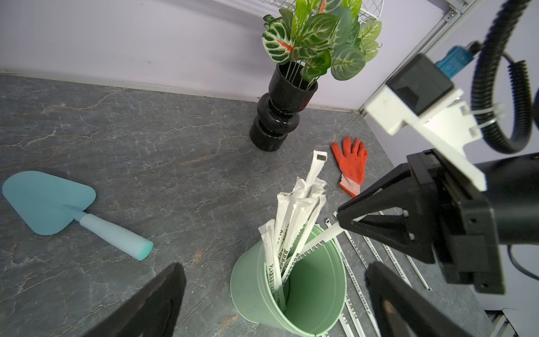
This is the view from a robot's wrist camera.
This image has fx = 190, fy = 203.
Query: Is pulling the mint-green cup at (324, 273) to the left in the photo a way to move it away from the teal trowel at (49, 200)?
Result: No.
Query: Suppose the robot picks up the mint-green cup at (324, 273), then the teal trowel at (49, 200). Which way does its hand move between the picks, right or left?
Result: Left.
